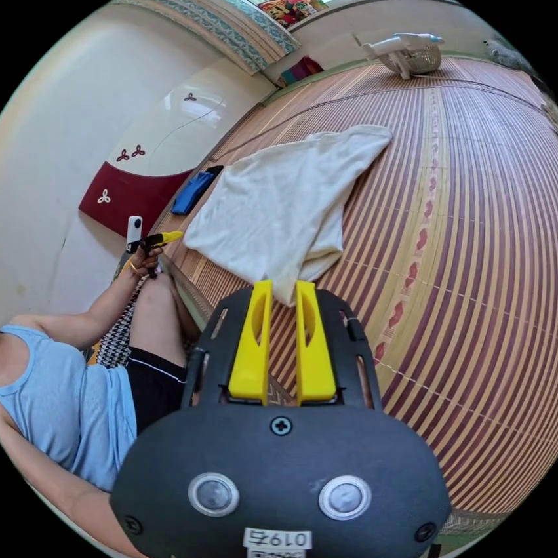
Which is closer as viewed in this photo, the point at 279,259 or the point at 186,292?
the point at 279,259

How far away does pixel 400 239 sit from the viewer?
7.92 inches

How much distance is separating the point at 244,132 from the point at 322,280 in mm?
1317

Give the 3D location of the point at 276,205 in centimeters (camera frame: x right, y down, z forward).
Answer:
(-0.6, -16.5, 40.1)

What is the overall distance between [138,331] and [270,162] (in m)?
0.724

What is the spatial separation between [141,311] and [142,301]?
1.88 inches

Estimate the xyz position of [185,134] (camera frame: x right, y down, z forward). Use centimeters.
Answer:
(-74.1, -114.8, 110.8)

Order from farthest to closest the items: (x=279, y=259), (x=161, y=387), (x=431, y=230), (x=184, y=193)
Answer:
(x=184, y=193) → (x=161, y=387) → (x=279, y=259) → (x=431, y=230)

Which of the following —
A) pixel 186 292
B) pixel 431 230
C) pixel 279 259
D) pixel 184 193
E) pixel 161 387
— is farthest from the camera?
pixel 184 193

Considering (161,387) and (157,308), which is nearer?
(161,387)

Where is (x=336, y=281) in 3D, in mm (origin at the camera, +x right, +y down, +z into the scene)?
(76, 4, 240)

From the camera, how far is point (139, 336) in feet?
1.739

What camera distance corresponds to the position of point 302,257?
0.275 meters

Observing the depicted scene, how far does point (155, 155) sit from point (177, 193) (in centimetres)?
38.5

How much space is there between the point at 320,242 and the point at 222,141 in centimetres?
155.5

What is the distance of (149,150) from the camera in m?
0.989

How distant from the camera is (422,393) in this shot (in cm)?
12.3

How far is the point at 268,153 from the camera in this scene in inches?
20.55

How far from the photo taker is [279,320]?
0.269 meters

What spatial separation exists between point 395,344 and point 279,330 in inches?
6.13

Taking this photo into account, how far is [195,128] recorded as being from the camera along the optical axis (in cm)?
113.4

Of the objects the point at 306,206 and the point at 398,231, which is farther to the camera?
the point at 306,206

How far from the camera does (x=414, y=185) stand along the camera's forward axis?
21.0cm
